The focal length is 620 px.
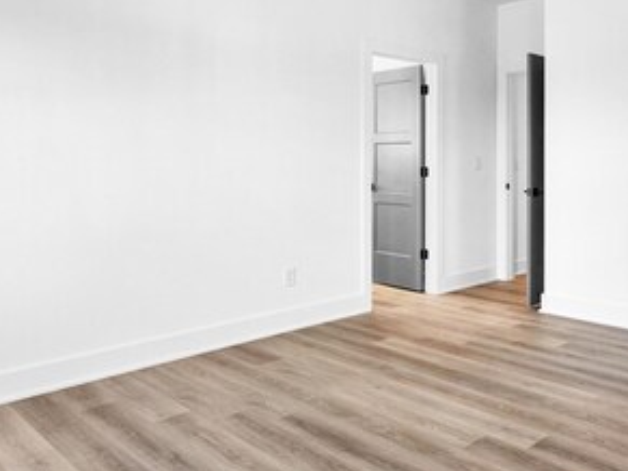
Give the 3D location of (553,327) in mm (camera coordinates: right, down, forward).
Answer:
(1765, 672, 4412)

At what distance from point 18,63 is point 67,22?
34cm

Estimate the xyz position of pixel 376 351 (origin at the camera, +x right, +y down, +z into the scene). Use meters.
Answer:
(0.43, 0.73, 4.10)

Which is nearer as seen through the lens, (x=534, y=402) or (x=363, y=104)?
(x=534, y=402)

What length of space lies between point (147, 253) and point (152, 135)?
71 centimetres

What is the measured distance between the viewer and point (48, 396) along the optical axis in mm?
3643

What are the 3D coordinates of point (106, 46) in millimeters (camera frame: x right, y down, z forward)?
(-1141, -1088, 3698)

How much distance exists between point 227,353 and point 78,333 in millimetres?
877

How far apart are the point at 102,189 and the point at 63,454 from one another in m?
1.45

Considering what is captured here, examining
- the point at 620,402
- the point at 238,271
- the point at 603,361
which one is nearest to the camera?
the point at 620,402

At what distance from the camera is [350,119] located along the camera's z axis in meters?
4.83

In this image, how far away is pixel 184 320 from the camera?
418 centimetres

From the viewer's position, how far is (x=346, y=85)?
4759 mm

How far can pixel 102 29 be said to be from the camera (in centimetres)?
367

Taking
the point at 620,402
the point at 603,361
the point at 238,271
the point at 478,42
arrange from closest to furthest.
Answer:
the point at 620,402 → the point at 603,361 → the point at 238,271 → the point at 478,42

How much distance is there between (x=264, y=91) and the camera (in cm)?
435

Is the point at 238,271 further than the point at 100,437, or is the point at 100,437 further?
the point at 238,271

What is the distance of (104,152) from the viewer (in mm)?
3767

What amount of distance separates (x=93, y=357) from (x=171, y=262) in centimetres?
66

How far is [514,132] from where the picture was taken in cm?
604

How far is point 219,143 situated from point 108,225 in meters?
0.84

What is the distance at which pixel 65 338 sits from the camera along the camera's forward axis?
12.3 feet
